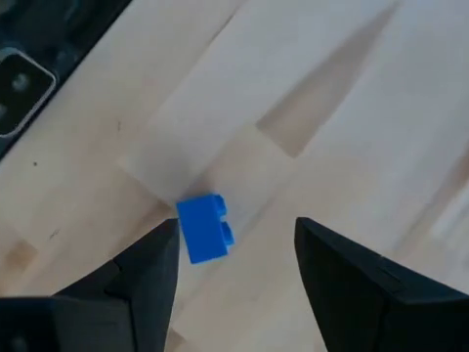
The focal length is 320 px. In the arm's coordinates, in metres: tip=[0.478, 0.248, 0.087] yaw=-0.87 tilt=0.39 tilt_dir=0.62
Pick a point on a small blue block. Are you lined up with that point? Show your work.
Small blue block: at (207, 233)
Going straight down, the gripper lands at: (225, 216)
Offset right in the picture ≈ -0.009 m
Offset up in the picture ≈ -0.008 m
Picture right, in the arm's axes = (cos(yaw), sin(yaw)) = (cos(-0.87), sin(-0.87)) = (0.645, -0.764)
Picture up, in the arm's axes = (-sin(yaw), cos(yaw)) = (0.764, 0.645)
Move = offset right × picture right + offset up × picture up = -0.009 × (0.645, -0.764) + (-0.008) × (0.764, 0.645) = (-0.012, 0.002) m
Target = tip + move = (0.478, 0.248) + (-0.012, 0.002) = (0.466, 0.250) m
Distance to move = √((-0.012)² + 0.002²) = 0.012 m
Lined up (within 0.02 m)? 0.012 < 0.02, so yes
